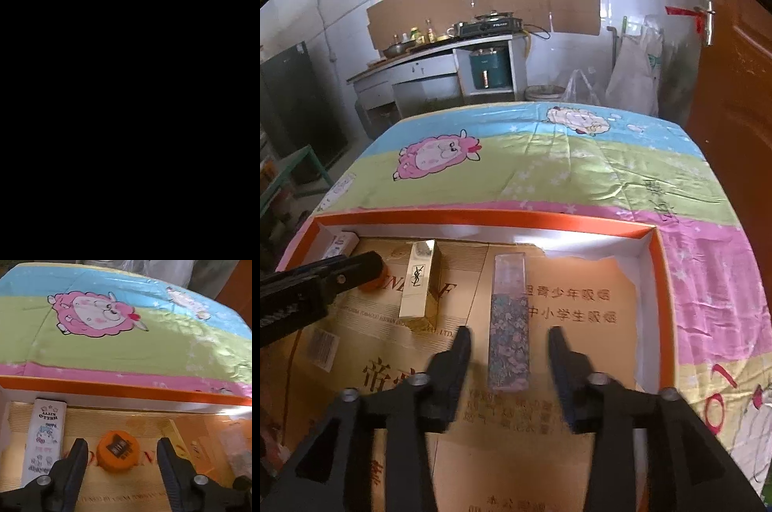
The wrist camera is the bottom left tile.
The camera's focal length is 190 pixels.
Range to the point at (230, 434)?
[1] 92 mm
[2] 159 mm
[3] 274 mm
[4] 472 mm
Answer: 2
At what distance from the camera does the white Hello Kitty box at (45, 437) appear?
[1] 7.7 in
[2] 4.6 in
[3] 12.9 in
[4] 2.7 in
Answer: 2
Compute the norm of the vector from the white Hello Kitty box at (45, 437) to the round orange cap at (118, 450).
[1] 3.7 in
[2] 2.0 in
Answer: 2
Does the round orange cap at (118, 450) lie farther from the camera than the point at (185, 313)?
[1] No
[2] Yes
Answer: 1
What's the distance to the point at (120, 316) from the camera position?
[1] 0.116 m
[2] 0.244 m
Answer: 2
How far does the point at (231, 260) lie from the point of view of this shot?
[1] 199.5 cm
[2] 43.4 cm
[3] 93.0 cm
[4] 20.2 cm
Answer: 3
